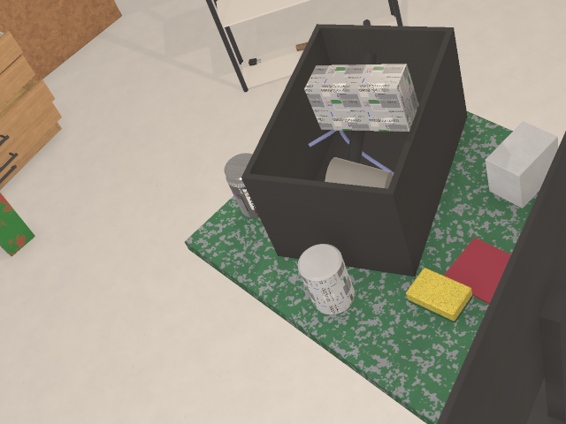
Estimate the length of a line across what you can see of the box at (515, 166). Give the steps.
Actual span ≈ 13.1 cm
Endpoints: (501, 196), (535, 127)
Apparent span = sqrt((535 - 501)^2 + (196 - 127)^2) = 77 px
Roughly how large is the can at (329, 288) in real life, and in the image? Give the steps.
Actual span ≈ 12.4 cm
Endpoints: (313, 245), (339, 312)
Apparent span = sqrt((339 - 313)^2 + (312 - 245)^2) = 72 px
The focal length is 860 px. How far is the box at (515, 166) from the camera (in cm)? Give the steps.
Distance = focal length * actual span / apparent span = 860 * 13.1 / 77 = 146.3 cm
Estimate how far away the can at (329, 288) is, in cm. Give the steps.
Distance = focal length * actual span / apparent span = 860 * 12.4 / 72 = 148.1 cm
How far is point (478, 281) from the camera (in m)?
1.407
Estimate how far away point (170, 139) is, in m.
3.090
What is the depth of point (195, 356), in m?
2.465
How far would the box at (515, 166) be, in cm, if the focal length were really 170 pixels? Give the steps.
Distance = focal length * actual span / apparent span = 170 * 13.1 / 77 = 28.9 cm
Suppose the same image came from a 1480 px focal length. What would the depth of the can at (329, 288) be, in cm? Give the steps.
Distance = focal length * actual span / apparent span = 1480 * 12.4 / 72 = 254.9 cm
